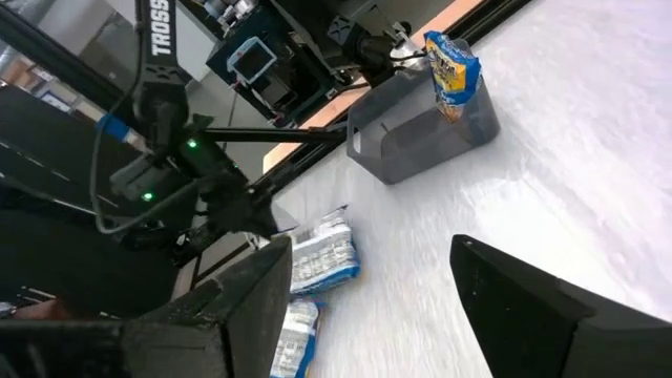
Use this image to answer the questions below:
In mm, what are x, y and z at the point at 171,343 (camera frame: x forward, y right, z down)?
(43, -21, 20)

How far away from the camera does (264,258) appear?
3.35 inches

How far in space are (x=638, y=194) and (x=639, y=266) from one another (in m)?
0.07

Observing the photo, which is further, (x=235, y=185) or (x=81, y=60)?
(x=81, y=60)

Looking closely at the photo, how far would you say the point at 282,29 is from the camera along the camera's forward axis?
2.46 meters

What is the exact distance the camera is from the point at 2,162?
80.42 inches

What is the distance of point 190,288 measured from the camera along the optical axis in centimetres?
246.1

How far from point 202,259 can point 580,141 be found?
8.755 feet

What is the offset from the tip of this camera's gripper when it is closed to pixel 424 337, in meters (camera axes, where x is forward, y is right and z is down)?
(0.229, 0.077, 0.129)

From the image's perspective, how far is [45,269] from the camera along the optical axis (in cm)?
198.0

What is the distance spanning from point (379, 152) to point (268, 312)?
46.5cm

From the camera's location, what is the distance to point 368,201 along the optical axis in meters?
0.51

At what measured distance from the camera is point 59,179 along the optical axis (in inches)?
89.43

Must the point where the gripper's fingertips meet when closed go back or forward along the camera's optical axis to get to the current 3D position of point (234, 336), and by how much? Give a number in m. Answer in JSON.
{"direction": "back", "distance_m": 0.047}

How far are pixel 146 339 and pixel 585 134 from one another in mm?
425

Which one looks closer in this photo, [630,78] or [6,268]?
[630,78]

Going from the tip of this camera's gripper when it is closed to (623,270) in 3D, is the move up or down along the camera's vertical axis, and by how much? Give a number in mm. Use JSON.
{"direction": "down", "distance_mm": 45}

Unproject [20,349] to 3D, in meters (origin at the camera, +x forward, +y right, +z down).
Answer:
(0.035, -0.033, 0.017)

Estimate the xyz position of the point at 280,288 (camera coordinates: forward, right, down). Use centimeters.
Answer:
(9.0, -1.5, 2.6)

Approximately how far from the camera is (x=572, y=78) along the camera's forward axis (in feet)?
1.30

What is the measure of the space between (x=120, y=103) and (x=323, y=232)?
388 mm

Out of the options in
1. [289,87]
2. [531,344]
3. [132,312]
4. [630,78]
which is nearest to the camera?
[531,344]

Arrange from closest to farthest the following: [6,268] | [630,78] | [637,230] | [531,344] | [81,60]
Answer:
1. [531,344]
2. [637,230]
3. [630,78]
4. [81,60]
5. [6,268]

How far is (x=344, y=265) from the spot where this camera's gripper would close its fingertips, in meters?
0.33

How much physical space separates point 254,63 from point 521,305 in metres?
2.60

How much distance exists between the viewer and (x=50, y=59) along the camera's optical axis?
0.48 m

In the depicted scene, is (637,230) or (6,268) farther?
(6,268)
